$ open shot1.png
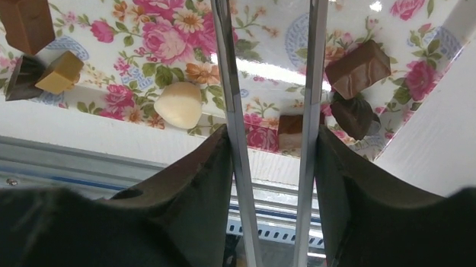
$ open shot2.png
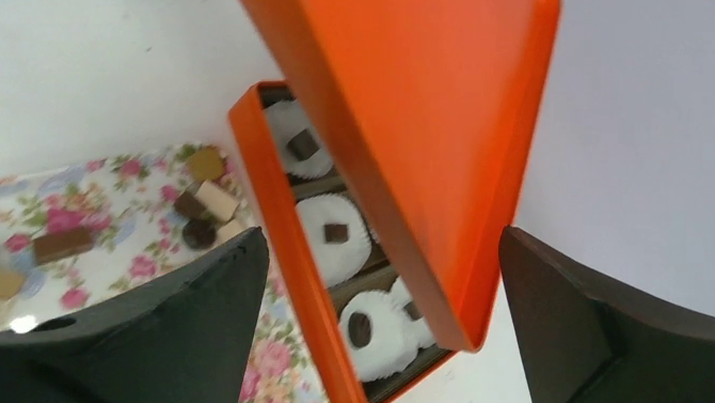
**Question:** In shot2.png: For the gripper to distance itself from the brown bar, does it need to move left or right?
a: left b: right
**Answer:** b

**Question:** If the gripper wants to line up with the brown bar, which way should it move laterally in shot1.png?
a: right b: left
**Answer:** a

